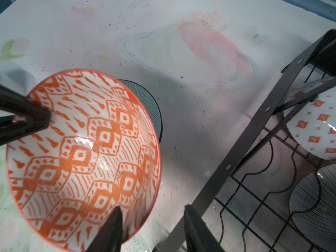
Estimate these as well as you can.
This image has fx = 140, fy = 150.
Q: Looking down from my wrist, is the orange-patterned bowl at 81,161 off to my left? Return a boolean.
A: true
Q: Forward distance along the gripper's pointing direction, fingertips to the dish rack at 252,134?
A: Approx. 10 centimetres.
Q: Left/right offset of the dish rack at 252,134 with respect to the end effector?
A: Best guess: 13 centimetres to the right.
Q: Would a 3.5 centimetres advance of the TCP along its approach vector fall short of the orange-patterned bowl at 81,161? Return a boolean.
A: true
